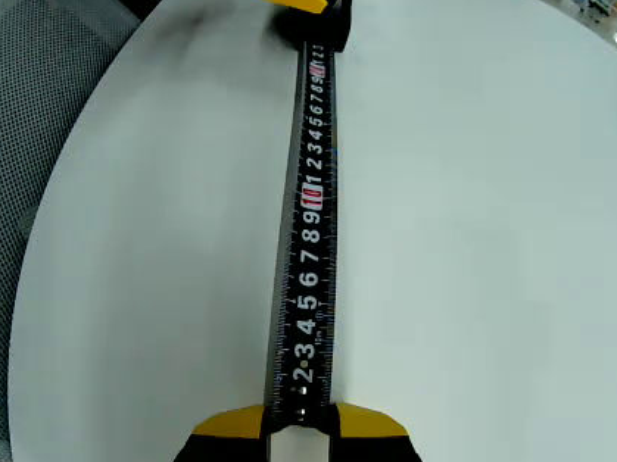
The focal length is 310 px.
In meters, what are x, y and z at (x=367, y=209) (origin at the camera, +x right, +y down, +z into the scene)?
(0.029, -0.011, 0.153)

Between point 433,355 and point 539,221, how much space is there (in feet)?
0.35

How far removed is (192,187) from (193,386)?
0.10m

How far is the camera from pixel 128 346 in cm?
13.0

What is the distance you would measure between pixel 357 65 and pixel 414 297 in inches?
6.17

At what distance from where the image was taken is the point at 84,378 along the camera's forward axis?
0.12 meters

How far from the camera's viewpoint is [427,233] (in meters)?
0.15

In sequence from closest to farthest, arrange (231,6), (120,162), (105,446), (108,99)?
1. (105,446)
2. (120,162)
3. (108,99)
4. (231,6)

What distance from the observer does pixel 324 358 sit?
4.33 inches

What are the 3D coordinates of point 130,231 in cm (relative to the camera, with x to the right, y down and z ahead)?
(-9.8, -0.1, 15.1)

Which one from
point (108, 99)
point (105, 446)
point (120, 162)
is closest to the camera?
point (105, 446)

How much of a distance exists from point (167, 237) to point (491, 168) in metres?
0.19

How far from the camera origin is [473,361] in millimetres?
125

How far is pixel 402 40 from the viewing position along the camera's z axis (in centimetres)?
20.5

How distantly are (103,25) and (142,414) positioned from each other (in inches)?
14.07

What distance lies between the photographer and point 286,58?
19.6cm

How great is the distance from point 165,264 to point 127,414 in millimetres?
82

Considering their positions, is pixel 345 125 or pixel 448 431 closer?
pixel 448 431

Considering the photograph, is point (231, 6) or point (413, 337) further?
point (231, 6)

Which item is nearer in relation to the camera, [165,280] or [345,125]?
[165,280]

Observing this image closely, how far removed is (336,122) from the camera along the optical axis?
159 millimetres

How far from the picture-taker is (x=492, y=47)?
21.0 cm

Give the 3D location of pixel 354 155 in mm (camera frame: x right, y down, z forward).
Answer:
(25, -41, 164)
